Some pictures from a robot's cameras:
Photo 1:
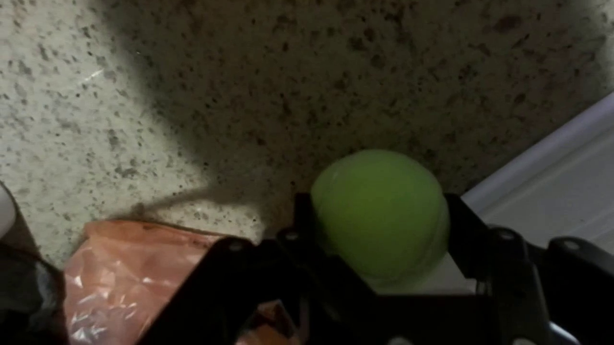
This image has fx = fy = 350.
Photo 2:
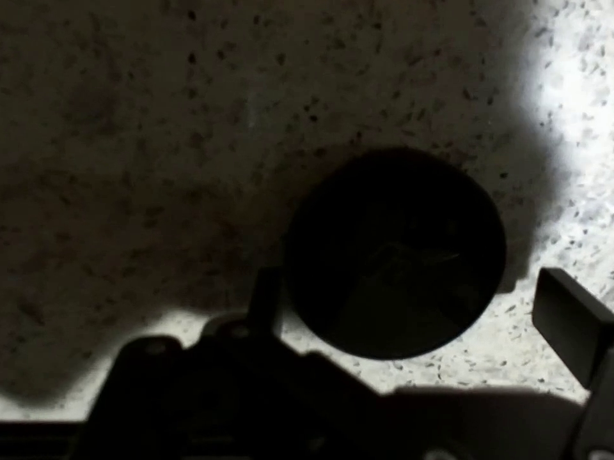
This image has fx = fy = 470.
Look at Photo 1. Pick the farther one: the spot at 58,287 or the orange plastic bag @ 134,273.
spot at 58,287

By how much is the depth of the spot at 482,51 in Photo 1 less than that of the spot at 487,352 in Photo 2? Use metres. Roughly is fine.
0.04

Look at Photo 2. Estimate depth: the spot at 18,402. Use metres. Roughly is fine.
0.18

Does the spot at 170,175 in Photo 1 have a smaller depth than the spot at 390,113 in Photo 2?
No.

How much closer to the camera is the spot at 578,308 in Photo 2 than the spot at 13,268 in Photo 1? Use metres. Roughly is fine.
0.10

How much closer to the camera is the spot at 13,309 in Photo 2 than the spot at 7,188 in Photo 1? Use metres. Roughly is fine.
0.04

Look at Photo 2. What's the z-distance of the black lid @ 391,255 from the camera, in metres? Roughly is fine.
0.16

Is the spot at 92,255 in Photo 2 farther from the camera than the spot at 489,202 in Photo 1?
No.

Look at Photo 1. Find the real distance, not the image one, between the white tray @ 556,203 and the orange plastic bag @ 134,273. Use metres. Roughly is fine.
0.22

